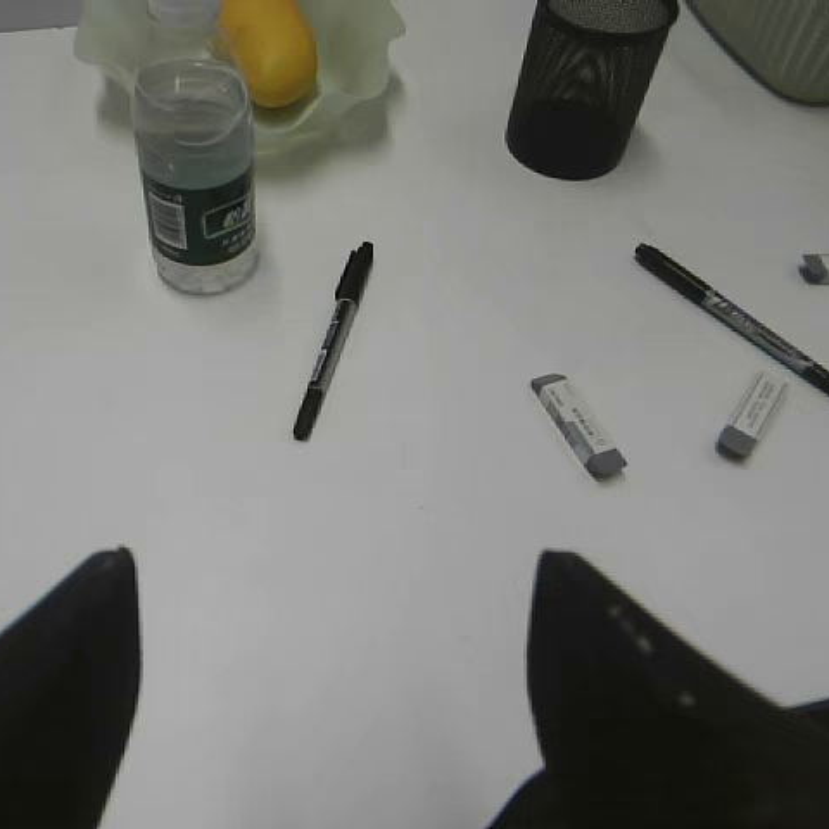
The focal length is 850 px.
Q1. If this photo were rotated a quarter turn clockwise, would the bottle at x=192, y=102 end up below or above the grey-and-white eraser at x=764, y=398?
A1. above

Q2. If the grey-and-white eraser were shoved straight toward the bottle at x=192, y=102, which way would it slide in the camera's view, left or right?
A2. left

